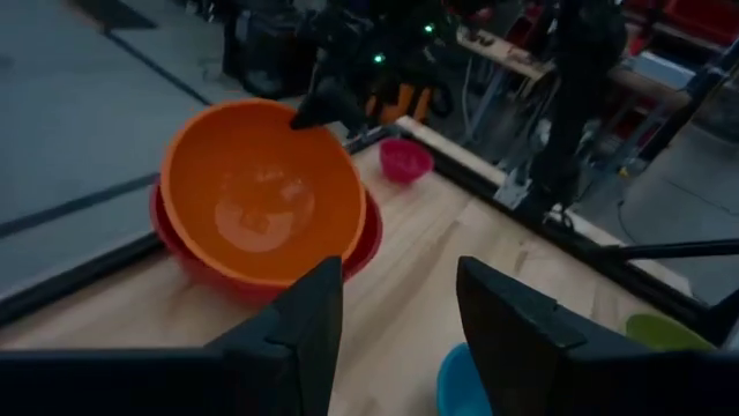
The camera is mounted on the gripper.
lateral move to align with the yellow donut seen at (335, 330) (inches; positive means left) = Can't see any yellow donut.
the red bowl seen at (368, 240) horizontal offset from tool tip (inches; use signs: + is left) = 0.6
side offset from the fingertips to the orange bowl seen at (260, 198) (inches; count left as positive) = 5.9
